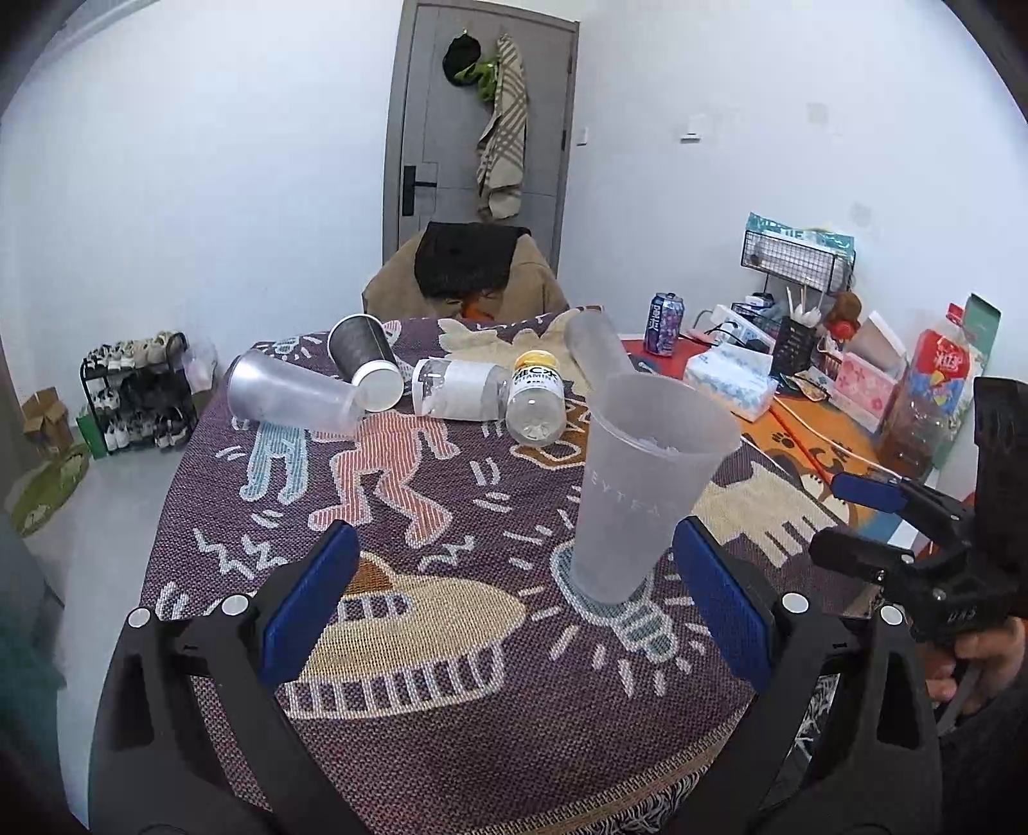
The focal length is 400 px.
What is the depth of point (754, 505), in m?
0.350
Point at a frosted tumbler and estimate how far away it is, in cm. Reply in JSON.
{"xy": [269, 390], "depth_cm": 36.9}
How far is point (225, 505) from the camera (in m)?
0.282
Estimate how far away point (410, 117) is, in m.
1.321
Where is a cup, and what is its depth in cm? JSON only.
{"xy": [590, 334], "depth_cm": 56.1}
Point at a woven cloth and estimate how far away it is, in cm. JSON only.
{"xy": [466, 694], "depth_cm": 19.0}
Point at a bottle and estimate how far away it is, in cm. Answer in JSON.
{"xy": [537, 419], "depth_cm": 39.9}
